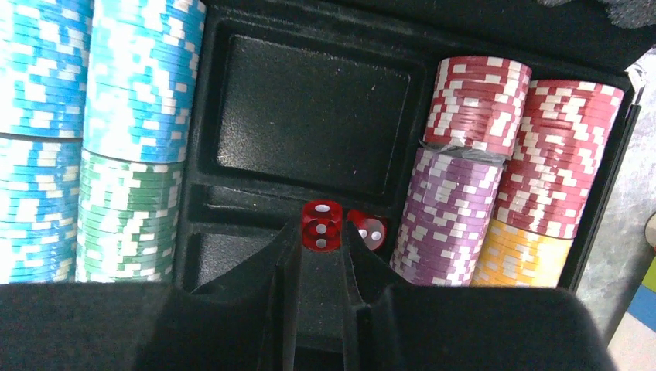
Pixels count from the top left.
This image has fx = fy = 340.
<question>Where along the depth axis is point (575, 124), counting from the camera?</question>
<answer>14.2 cm.</answer>
<question>I'd like the distance from the camera to point (491, 44).</question>
<answer>13.8 cm.</answer>
<question>What is the distance between the camera and point (243, 209)?</question>
<answer>17.6 cm.</answer>
<question>What distance separates point (323, 77) from the camera?</question>
<answer>16.8 cm.</answer>
